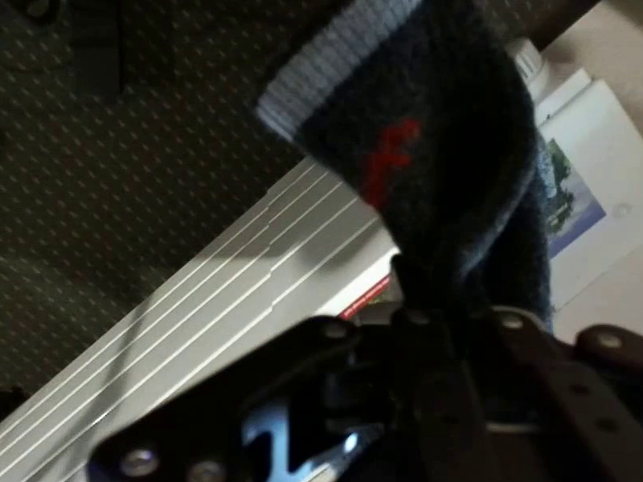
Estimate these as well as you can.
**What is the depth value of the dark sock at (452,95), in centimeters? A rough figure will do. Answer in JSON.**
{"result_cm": 15}

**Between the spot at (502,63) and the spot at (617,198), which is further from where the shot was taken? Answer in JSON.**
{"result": "spot at (617,198)"}

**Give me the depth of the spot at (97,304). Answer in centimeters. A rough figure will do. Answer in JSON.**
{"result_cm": 113}

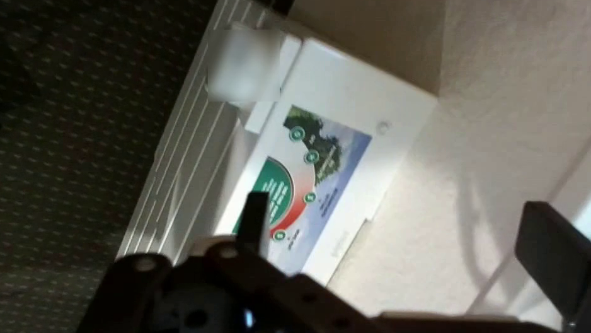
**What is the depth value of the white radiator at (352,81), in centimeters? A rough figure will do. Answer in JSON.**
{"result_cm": 35}

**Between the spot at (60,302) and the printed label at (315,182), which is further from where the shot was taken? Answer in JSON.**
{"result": "spot at (60,302)"}

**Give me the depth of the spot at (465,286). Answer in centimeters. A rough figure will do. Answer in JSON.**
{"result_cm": 30}

